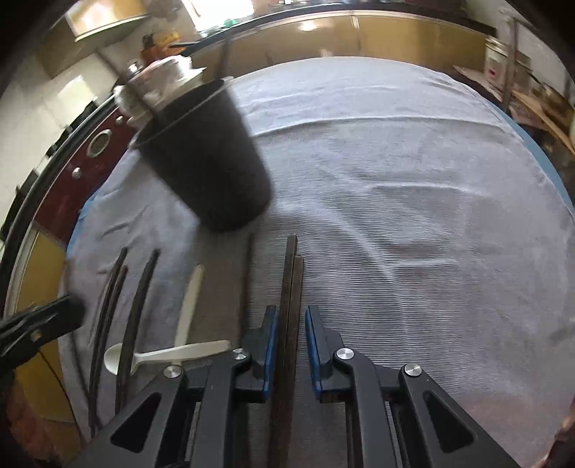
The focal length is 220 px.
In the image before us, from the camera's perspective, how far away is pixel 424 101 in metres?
0.206

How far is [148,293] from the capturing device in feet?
0.572

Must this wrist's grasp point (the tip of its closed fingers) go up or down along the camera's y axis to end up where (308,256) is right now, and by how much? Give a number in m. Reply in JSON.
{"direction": "up", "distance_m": 0.035}

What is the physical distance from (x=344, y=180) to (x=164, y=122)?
156 mm

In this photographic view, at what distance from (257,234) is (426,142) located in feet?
0.612

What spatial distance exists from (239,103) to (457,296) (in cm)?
41.8

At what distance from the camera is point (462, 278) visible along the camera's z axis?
111 millimetres

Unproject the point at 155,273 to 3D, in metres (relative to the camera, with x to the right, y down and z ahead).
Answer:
(-0.130, 0.019, 0.182)

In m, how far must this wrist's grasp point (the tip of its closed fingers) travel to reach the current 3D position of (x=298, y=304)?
0.007

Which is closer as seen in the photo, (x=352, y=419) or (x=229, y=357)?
(x=352, y=419)

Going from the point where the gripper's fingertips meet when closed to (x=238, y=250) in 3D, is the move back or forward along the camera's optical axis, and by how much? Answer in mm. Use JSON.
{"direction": "forward", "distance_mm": 38}

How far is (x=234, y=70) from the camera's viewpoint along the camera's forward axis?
29.58 inches

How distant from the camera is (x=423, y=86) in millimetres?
229

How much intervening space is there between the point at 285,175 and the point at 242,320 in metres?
0.129

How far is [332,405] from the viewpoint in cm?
10.2

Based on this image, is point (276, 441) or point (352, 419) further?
point (276, 441)

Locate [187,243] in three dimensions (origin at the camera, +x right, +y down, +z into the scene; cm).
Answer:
(-9.5, -1.0, 18.7)

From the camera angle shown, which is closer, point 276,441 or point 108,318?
point 276,441

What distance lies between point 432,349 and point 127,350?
23.2 centimetres

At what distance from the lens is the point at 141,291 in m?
0.173

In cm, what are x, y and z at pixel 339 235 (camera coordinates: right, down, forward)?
(3.3, -1.2, 15.0)

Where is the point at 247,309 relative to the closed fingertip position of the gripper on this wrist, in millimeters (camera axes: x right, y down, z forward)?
(-30, 1, 13)

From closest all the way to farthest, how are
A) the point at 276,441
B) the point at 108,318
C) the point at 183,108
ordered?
the point at 276,441 < the point at 183,108 < the point at 108,318

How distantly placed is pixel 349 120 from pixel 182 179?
0.193 metres

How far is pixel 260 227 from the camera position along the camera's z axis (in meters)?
0.171

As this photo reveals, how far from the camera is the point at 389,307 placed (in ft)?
0.391

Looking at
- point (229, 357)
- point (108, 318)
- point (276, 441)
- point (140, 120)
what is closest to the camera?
point (229, 357)
